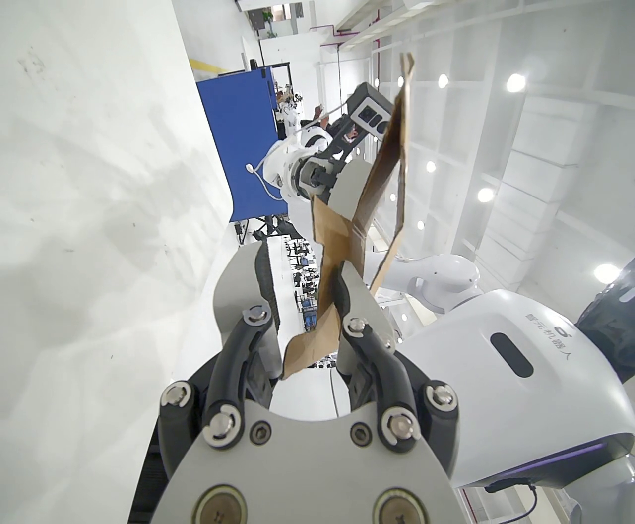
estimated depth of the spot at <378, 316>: 0.095 m.
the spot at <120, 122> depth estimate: 0.237 m.
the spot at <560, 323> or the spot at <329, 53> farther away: The spot at <329, 53>.
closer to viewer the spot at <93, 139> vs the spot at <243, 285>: The spot at <243, 285>.
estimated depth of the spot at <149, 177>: 0.276 m.
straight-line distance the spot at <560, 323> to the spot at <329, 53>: 7.693 m.
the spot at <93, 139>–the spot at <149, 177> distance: 0.078 m.
